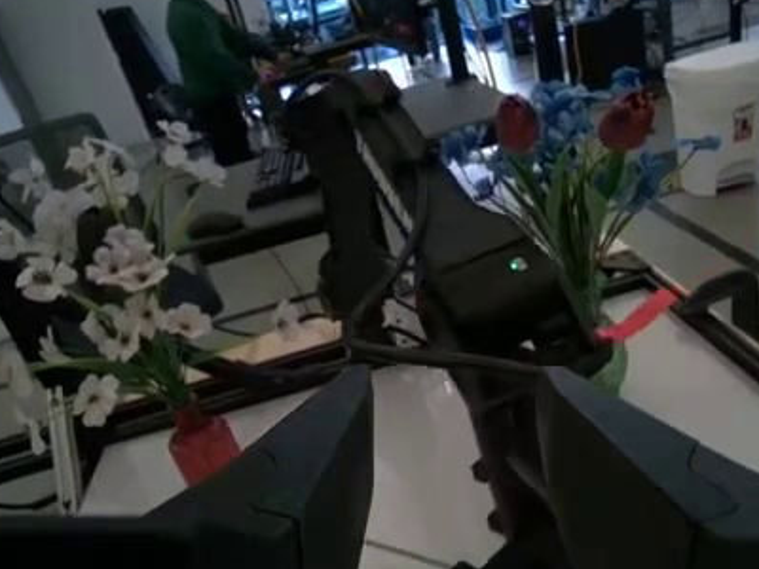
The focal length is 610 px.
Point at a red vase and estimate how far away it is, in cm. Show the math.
Location: (203, 446)
Opposite edges: (173, 454), (229, 426)
Apparent span = sqrt((229 - 173)^2 + (454 - 426)^2) = 63 px
True span: about 5.8 cm
Distance = focal length * true span / apparent span = 610 * 5.8 / 63 = 56.2 cm
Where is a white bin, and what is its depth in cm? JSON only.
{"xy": [720, 82], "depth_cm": 275.3}
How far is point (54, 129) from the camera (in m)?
1.991
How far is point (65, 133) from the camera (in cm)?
199.4
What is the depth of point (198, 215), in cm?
134.9
